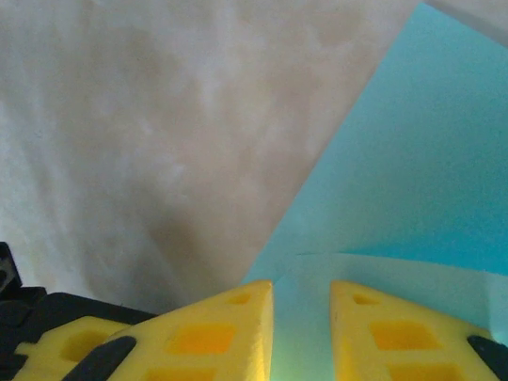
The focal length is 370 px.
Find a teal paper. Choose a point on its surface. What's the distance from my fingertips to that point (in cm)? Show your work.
Where the fingertips would meet: at (303, 299), depth: about 9.3 cm
Teal paper: at (463, 162), depth: about 7.8 cm
Forward = object depth - fingertip depth = 7.8 - 9.3 = -1.5 cm
Right of the fingertips: about 3.3 cm
Down from the fingertips: about -3.5 cm
Straight-line distance = sqrt(forward^2 + right^2 + down^2) = sqrt((-1.5)^2 + 3.3^2 + (-3.5)^2) = 5.0 cm
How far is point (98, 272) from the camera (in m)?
0.16
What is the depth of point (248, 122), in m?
0.11
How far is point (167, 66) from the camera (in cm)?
12.5
